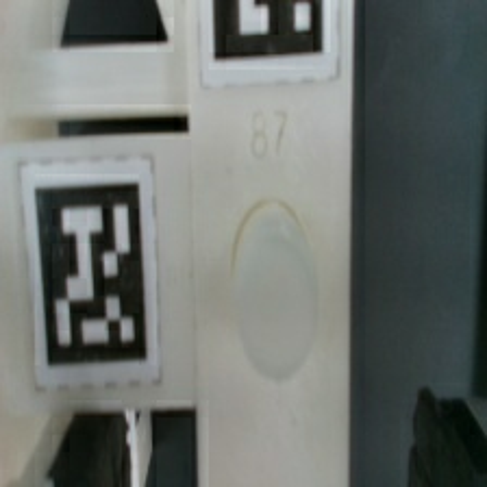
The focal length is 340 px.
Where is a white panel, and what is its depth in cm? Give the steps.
Position in the image: (272, 283)
Opposite edges: (194, 243), (348, 243)
Size in pixels = 348 - 194 = 154 px
Real size ≈ 3.1 cm
Distance = focal length * real size / size in pixels = 340 * 3.1 / 154 = 6.8 cm
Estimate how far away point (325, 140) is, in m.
0.067
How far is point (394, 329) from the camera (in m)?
0.174
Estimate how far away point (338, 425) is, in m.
0.074
